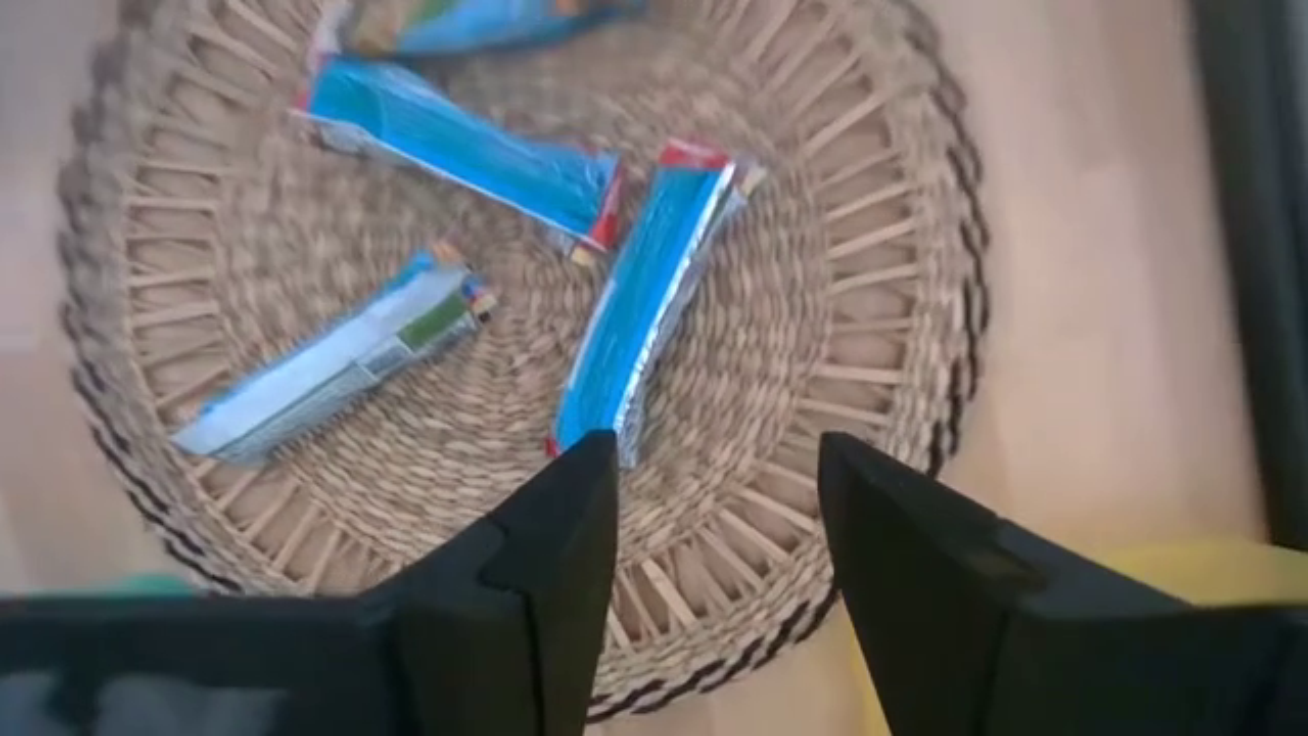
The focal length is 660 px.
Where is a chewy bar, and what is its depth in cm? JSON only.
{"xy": [430, 307], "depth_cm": 24.4}
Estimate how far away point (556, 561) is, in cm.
7.0
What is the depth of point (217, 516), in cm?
27.5
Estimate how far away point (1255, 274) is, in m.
0.258
